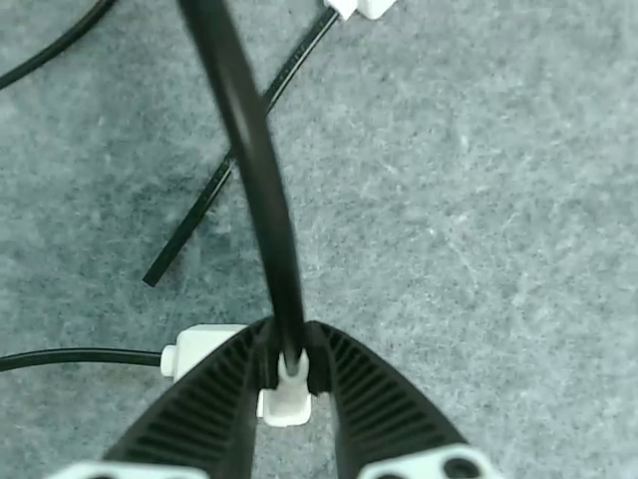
State how much farther from the camera the spot at 565,359 is than the spot at 232,384.
(A) 1.6 in (B) 0.6 in (C) 2.7 in (D) 0.9 in
C
What's the depth to the spot at 62,327?
(A) 4.5 in (B) 7.2 in
B
Next, the distance between the spot at 62,327 and the spot at 220,135.
(A) 8.5 in (B) 4.0 in (C) 18.3 in (D) 39.3 in
B
dist the spot at 80,329 to the spot at 11,201?
(A) 15.1 in (B) 4.4 in (C) 8.2 in (D) 2.4 in
D
Estimate the camera's range to the spot at 500,217.
(A) 6.7 in (B) 23.8 in (C) 12.6 in (D) 45.1 in
A
